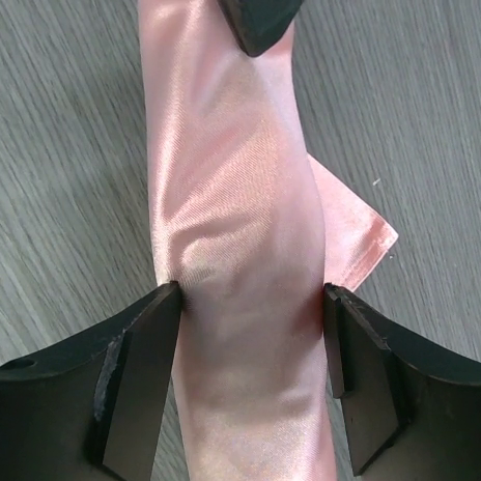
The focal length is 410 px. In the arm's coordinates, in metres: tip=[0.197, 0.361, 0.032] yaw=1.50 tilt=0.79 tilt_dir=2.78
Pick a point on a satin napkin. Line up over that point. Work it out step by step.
Satin napkin: pixel (255, 225)
Spot straight below the gripper: (251, 297)
Offset right in the image: about -0.002 m
Offset up in the image: about 0.027 m
Image right, in the arm's axes = (cos(yaw), sin(yaw)) = (cos(1.50), sin(1.50)) = (0.071, 0.997)
Image up, in the arm's axes = (-sin(yaw), cos(yaw)) = (-0.997, 0.071)
Move = offset right * image right + offset up * image up = -0.002 * (0.071, 0.997) + 0.027 * (-0.997, 0.071) = (-0.027, 0.000) m
Target = tip + move = (0.197, 0.361) + (-0.027, 0.000) = (0.170, 0.361) m
Distance to move = sqrt((-0.027)^2 + 0.000^2) = 0.027 m
Lined up already (within 0.02 m)? 0.027 >= 0.02, so no
